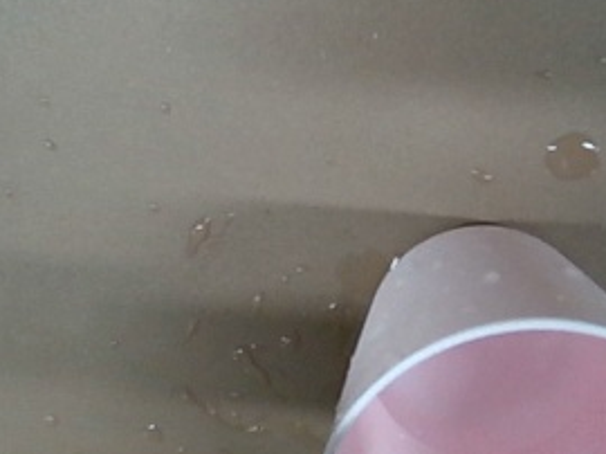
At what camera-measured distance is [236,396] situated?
0.24 meters

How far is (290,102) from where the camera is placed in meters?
0.21

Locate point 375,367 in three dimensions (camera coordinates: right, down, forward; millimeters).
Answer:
(13, 25, 157)

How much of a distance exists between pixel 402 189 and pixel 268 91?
4.2cm

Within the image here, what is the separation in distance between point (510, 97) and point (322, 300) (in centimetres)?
7.2

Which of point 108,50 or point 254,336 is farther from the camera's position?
point 254,336

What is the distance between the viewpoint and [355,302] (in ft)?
0.76

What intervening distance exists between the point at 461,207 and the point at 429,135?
0.02m

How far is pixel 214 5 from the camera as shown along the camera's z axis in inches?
8.22

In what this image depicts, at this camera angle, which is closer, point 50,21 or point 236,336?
point 50,21

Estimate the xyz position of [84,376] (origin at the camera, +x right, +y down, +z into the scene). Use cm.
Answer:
(-6.0, 4.1, 24.5)

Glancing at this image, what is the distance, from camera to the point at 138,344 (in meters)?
0.24

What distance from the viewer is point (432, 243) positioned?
21.7 centimetres

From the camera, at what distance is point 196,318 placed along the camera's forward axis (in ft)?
0.78

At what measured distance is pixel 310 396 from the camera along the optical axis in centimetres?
24.2

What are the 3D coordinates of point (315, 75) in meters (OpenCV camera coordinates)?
(0.003, -0.037, 0.212)

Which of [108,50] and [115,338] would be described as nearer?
[108,50]

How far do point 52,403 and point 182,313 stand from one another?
1.88 inches

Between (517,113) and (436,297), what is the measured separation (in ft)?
0.21

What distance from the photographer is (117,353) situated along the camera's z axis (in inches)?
9.52

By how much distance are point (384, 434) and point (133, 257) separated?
0.262 ft
